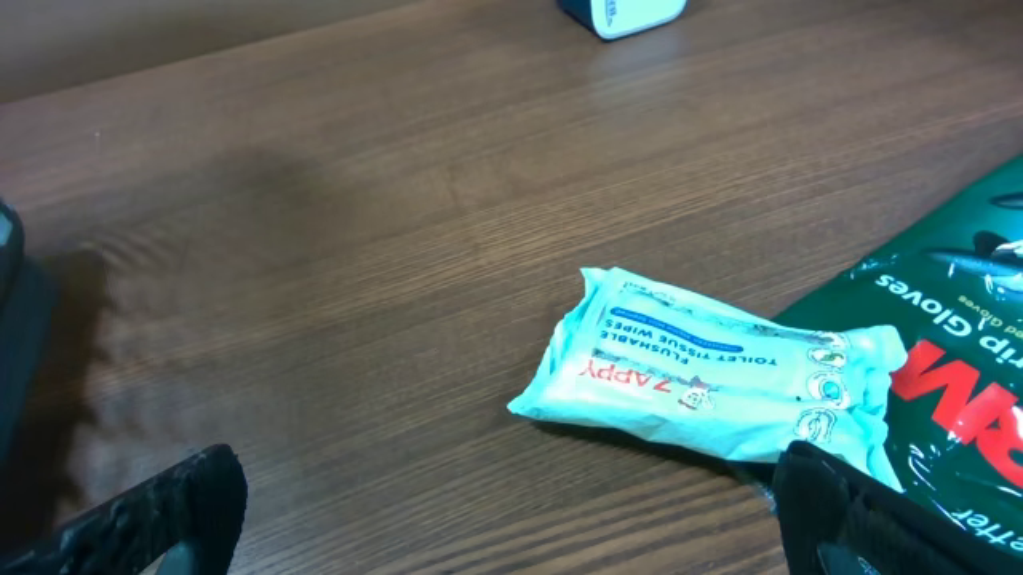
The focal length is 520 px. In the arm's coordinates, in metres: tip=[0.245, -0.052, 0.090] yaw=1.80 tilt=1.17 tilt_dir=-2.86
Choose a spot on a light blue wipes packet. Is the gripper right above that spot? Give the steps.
Light blue wipes packet: at (668, 368)
Spot straight below the gripper: below the picture
Gap right in the picture: about 0.048 m
Gap up in the picture: about 0.062 m
Picture right, in the arm's axes = (cos(yaw), sin(yaw)) = (cos(1.80), sin(1.80)) = (-0.227, 0.974)
Picture up, in the arm's axes = (-sin(yaw), cos(yaw)) = (-0.974, -0.227)
Move = gap right * picture right + gap up * picture up = 0.048 * (-0.227, 0.974) + 0.062 * (-0.974, -0.227) = (-0.071, 0.033) m
New position = tip + move = (0.245, -0.052) + (-0.071, 0.033) = (0.174, -0.019) m
Distance to move = sqrt((-0.071)^2 + 0.033^2) = 0.078 m
Lined up (within 0.02 m)? 0.078 >= 0.02, so no
